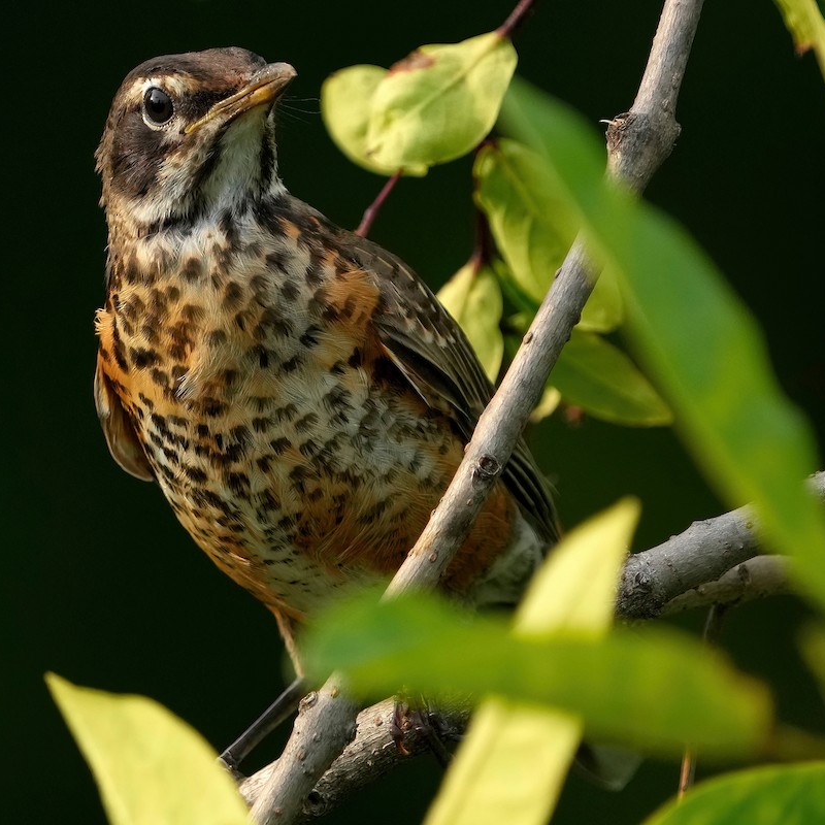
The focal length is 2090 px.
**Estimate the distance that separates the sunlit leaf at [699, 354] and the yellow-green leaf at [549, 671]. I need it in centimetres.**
Going straight from the sunlit leaf at [699, 354] to the yellow-green leaf at [549, 671] covers 7.6 centimetres.

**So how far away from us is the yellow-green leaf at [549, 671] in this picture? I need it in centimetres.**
The distance between the lens and the yellow-green leaf at [549, 671] is 45.0 centimetres.

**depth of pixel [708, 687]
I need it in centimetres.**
The depth of pixel [708, 687] is 45.0 centimetres.

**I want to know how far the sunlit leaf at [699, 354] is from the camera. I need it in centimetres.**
In camera coordinates, the sunlit leaf at [699, 354] has a depth of 45.2 centimetres.

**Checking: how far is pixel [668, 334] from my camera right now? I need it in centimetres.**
The distance between the lens and pixel [668, 334] is 45.1 centimetres.

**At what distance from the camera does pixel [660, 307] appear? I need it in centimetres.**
Pixel [660, 307] appears at a camera distance of 45.1 centimetres.

